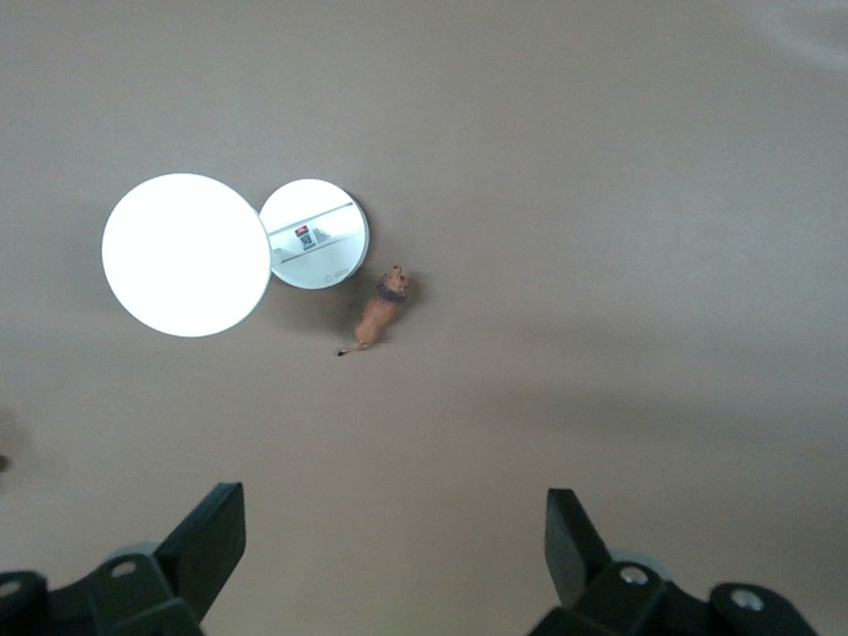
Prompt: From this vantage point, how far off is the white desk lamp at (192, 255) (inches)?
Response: 14.6 in.

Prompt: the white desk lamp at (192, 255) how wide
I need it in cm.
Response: 9.5 cm.

